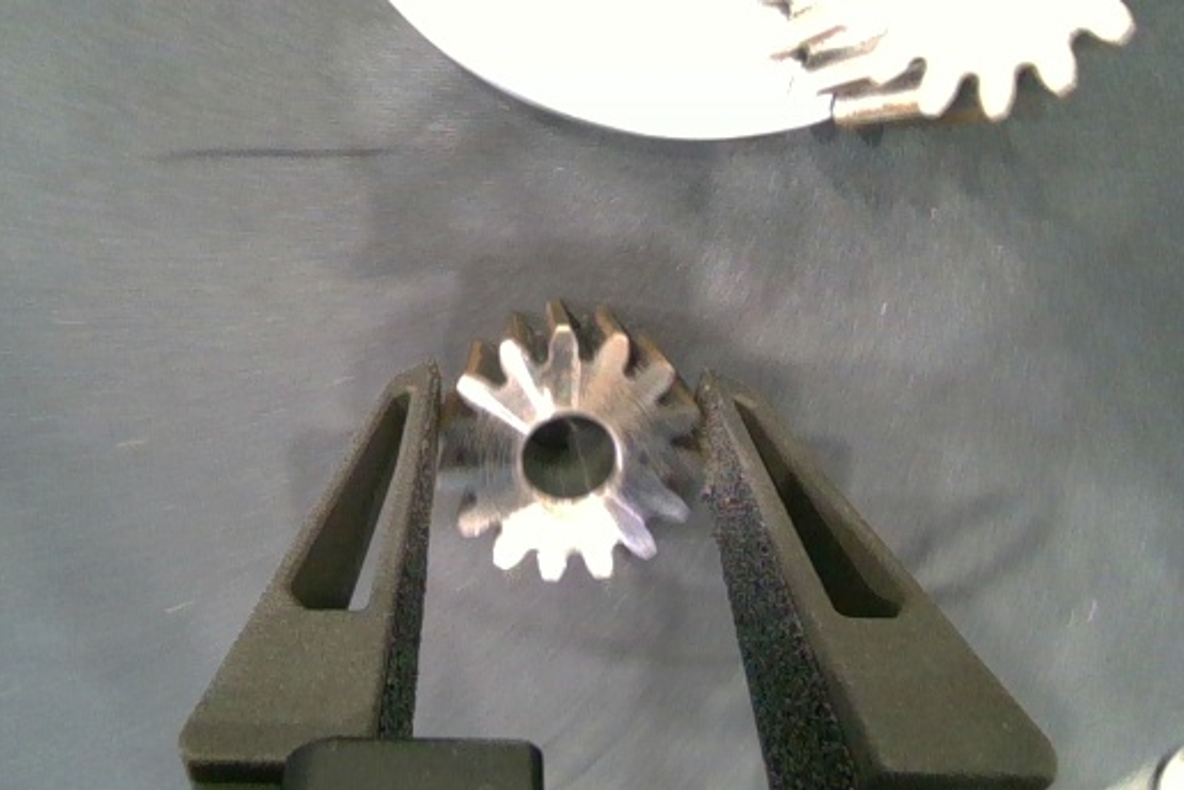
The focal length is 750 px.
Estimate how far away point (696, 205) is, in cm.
13.6
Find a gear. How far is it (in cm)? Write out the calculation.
Position in the image: (579, 462)
Opposite edges: (577, 327), (577, 552)
Size in the image = 552 - 327 = 225 px
Physical size ≈ 3.7 cm
Distance from the camera = focal length · physical size / size in the image = 750 · 3.7 / 225 = 12.3 cm
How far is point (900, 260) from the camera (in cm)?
14.0
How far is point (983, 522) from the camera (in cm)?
15.7
